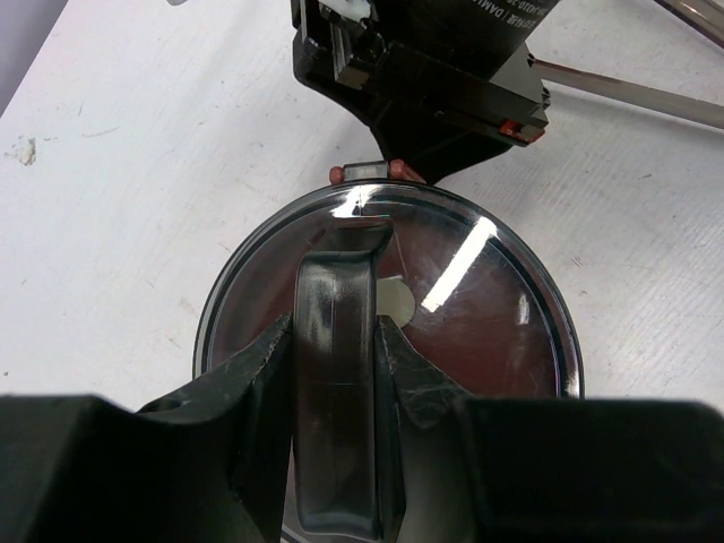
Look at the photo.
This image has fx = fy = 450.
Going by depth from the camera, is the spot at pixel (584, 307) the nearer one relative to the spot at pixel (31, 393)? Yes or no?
yes
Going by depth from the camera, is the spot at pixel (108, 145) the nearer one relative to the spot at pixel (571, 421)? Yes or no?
no
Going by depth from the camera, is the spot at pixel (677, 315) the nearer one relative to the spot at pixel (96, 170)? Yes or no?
yes
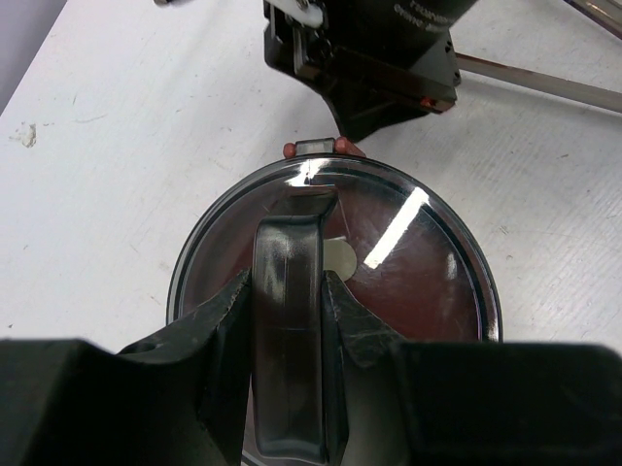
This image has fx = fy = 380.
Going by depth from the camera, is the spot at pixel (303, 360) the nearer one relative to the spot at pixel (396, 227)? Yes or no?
yes
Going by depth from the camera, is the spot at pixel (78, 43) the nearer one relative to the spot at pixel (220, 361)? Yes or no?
no
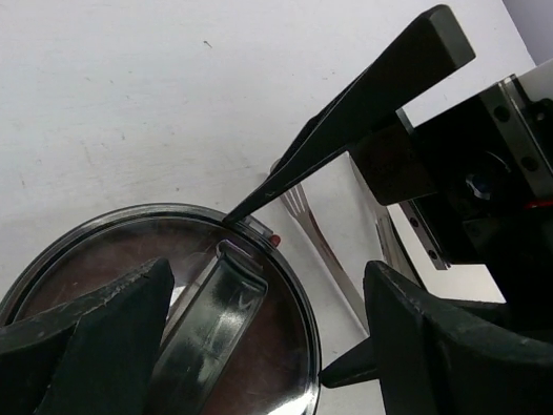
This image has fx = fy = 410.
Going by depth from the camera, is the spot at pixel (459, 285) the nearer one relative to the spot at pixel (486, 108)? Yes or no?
no
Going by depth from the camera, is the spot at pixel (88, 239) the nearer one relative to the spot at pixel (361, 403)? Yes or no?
yes
